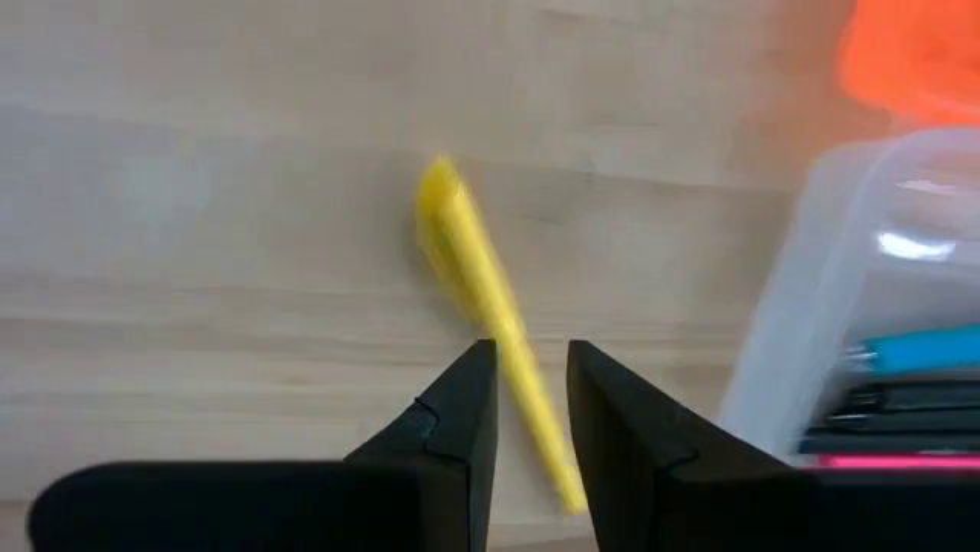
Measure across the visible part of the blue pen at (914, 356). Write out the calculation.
Actual span: about 1.3 cm
Opposite edges: (911, 333), (916, 372)
Apparent span = sqrt((916 - 911)^2 + (372 - 333)^2) = 39 px
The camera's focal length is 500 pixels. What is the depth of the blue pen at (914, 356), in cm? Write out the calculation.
Distance = focal length * actual span / apparent span = 500 * 1.3 / 39 = 16.7 cm
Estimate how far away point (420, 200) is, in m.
0.147
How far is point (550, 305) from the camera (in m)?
0.164
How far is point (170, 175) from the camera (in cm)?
13.6
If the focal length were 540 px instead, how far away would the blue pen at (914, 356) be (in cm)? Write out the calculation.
Distance = focal length * actual span / apparent span = 540 * 1.3 / 39 = 18.0 cm
